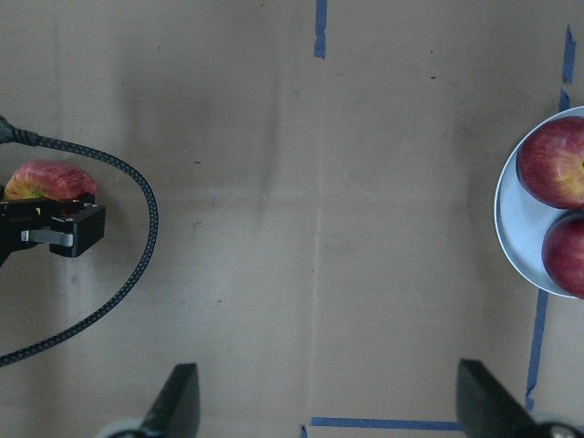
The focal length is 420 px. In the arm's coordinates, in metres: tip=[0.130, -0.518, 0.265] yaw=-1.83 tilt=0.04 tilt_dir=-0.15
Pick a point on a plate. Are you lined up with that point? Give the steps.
Plate: pixel (524, 219)
Going straight down, the gripper lands at: (309, 259)
Error right in the image ≈ 0.210 m
Error up in the image ≈ 0.037 m
Image right, in the arm's axes = (cos(yaw), sin(yaw)) = (cos(-1.83), sin(-1.83)) = (-0.256, -0.967)
Image up, in the arm's axes = (-sin(yaw), cos(yaw)) = (0.967, -0.256)
Move = error right × image right + error up × image up = 0.210 × (-0.256, -0.967) + 0.037 × (0.967, -0.256) = (-0.018, -0.213) m
Goal = tip + move = (0.130, -0.518) + (-0.018, -0.213) = (0.112, -0.731) m
Distance to move = √((-0.018)² + (-0.213)²) = 0.214 m
Lined up (within 0.02 m)? 0.214 ≥ 0.02, so no
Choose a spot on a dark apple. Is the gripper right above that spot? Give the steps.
Dark apple: pixel (562, 250)
Going straight down, the gripper lands at: (309, 259)
Error right in the image ≈ 0.227 m
Error up in the image ≈ 0.011 m
Image right, in the arm's axes = (cos(yaw), sin(yaw)) = (cos(-1.83), sin(-1.83)) = (-0.256, -0.967)
Image up, in the arm's axes = (-sin(yaw), cos(yaw)) = (0.967, -0.256)
Move = error right × image right + error up × image up = 0.227 × (-0.256, -0.967) + 0.011 × (0.967, -0.256) = (-0.047, -0.222) m
Goal = tip + move = (0.130, -0.518) + (-0.047, -0.222) = (0.083, -0.740) m
Distance to move = √((-0.047)² + (-0.222)²) = 0.227 m
Lined up (within 0.02 m)? 0.227 ≥ 0.02, so no
